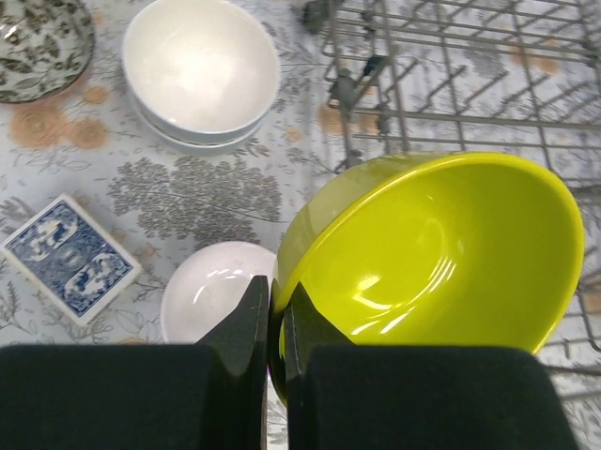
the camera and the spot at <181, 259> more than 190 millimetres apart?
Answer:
Yes
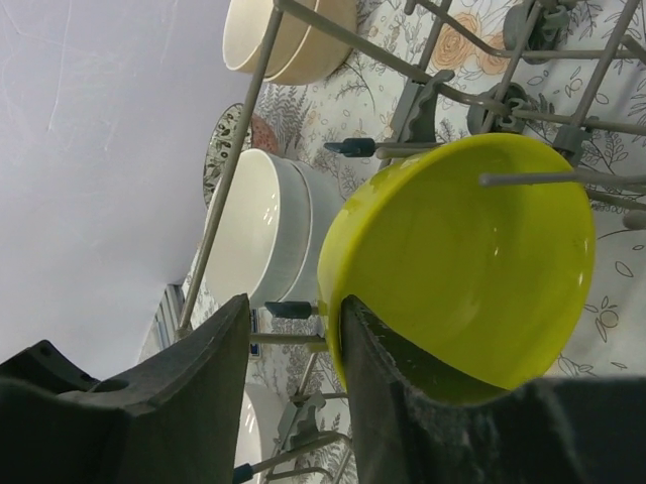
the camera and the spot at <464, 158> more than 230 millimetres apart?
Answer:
No
